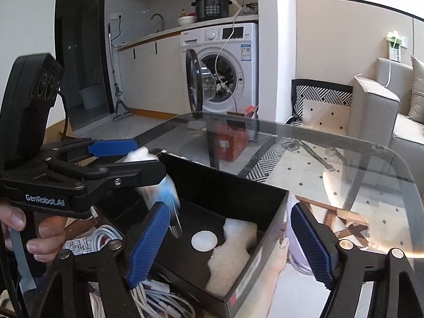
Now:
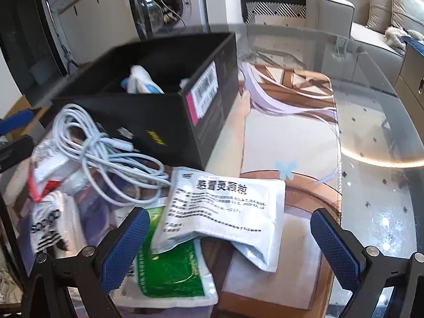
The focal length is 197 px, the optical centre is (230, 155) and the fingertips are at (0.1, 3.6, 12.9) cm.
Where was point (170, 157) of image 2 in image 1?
[202, 306]
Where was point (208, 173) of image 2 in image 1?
out of view
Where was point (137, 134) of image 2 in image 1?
[175, 282]
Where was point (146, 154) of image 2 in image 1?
[180, 297]
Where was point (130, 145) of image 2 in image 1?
[167, 289]
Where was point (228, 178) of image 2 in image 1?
out of view
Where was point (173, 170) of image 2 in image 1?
out of view
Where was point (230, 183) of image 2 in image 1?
out of view
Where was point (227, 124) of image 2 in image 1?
[260, 279]
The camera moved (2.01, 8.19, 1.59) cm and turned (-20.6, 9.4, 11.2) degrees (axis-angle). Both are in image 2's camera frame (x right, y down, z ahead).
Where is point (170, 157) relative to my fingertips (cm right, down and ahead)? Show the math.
Match in image 1: (202, 306)
Lens distortion: too large to triangulate
Depth by eye ≈ 15.1 cm
Right of the camera ≈ -4.8 cm
Down from the camera ≈ 0.1 cm
Offset = (right, down, depth) − fingertips = (-4.8, 0.1, 15.1) − (0.1, 3.6, 12.9) = (-4.9, -3.5, 2.2) cm
Would the fingertips close on that exact spot? no
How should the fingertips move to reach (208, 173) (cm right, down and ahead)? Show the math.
Match in image 1: out of view, so can't triangulate
Depth by eye ≈ 14.8 cm
Right of the camera = (x − centre x) × depth ÷ focal length = (208 − 230) × 14.8 ÷ 197 = -1.7 cm
Down from the camera = (y − centre y) × depth ÷ focal length = (173 − 155) × 14.8 ÷ 197 = 1.4 cm
Offset = (right, down, depth) − fingertips = (-1.7, 1.4, 14.8) − (0.1, 3.6, 12.9) = (-1.8, -2.2, 1.9) cm
Would the fingertips close on that exact spot? no
